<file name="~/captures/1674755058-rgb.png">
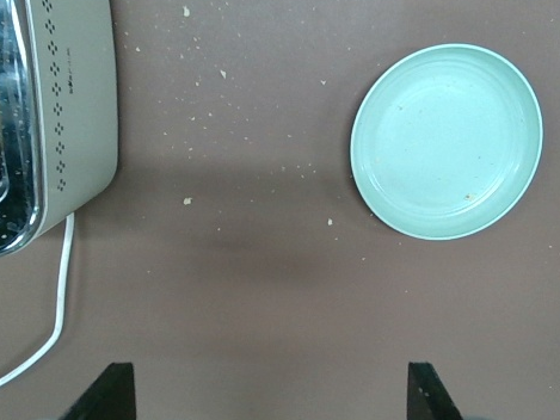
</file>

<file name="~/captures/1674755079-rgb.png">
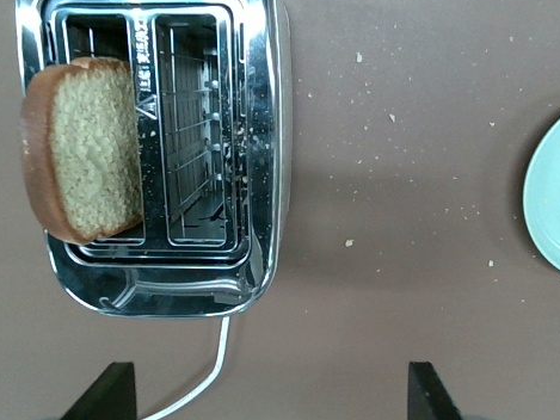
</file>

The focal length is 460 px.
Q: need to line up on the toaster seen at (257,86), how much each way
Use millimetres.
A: I'd say 16 millimetres left and 117 millimetres up.
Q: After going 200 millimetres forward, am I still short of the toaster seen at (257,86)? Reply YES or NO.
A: NO
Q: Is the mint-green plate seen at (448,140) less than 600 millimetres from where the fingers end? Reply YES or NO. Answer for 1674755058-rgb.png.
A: YES
